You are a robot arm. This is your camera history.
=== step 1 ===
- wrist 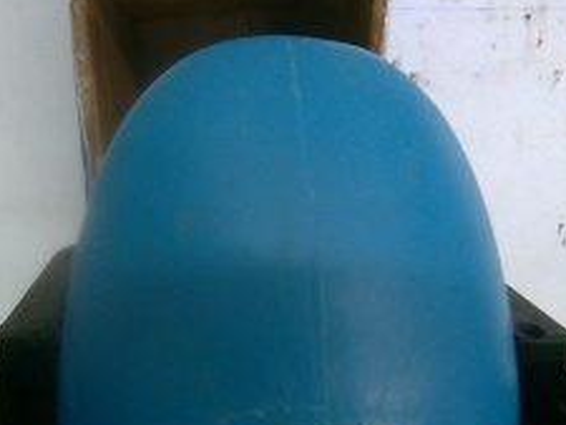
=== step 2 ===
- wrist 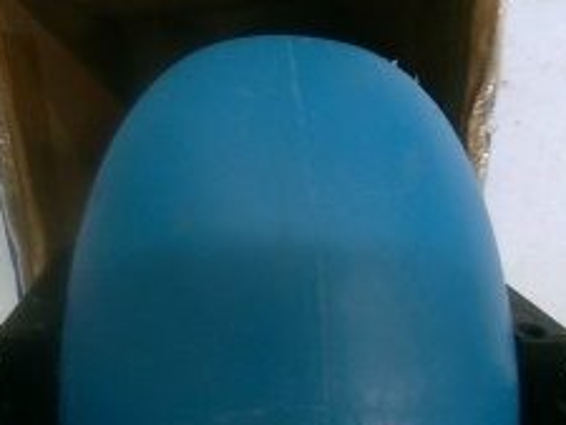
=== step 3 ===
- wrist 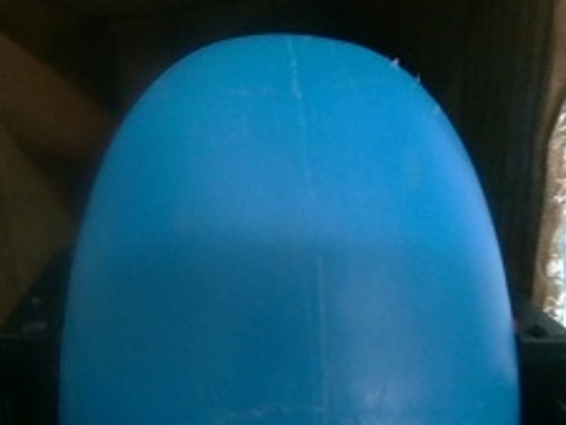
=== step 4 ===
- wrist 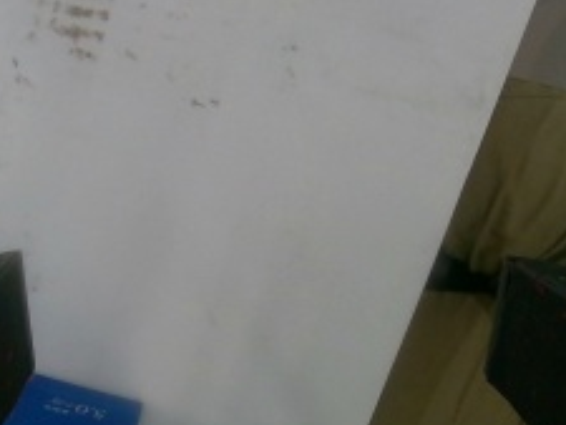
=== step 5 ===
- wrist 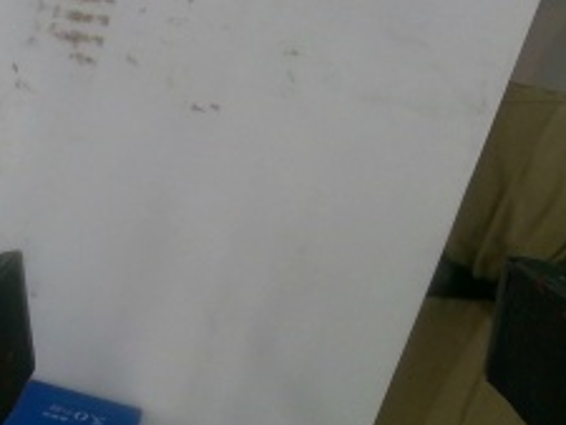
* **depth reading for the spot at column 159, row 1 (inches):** 11.8
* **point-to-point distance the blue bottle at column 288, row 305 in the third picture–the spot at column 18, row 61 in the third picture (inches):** 4.0
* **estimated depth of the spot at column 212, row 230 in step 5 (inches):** 12.5
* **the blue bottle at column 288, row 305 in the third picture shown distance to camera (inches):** 2.5
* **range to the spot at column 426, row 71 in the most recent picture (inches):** 13.0
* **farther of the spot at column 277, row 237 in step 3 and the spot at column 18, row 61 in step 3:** spot at column 18, row 61 in step 3
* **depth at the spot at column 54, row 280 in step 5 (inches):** 12.0
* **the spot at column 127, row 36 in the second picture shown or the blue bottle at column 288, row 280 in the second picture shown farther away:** spot at column 127, row 36 in the second picture shown
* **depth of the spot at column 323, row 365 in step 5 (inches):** 13.2
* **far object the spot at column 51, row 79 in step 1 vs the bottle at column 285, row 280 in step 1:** spot at column 51, row 79 in step 1
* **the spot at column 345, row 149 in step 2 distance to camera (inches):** 2.9
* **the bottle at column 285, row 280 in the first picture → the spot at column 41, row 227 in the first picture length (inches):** 12.9
